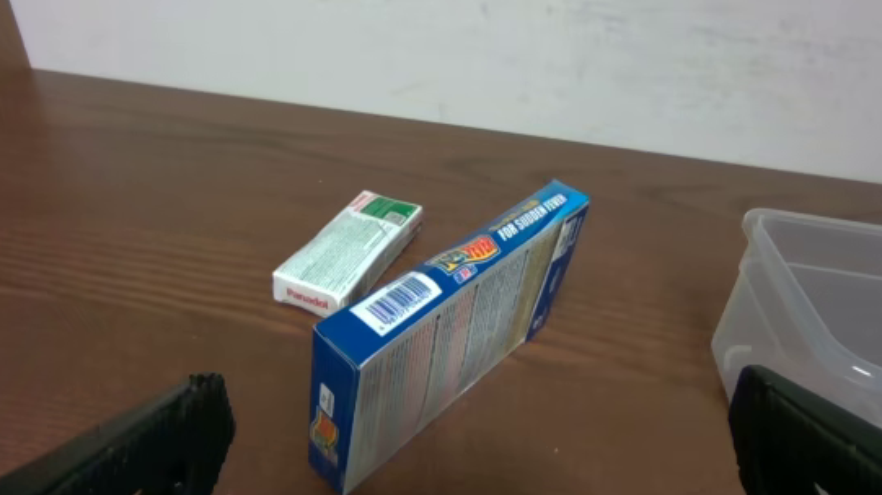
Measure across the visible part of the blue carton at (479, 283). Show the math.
Real span ≈ 18.0 cm
Edges: (310, 427), (585, 195)
Span in the image = √((585 − 310)² + (427 − 195)²) = 360 px
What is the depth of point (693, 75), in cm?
57.1
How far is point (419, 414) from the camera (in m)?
0.26
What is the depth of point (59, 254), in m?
0.36
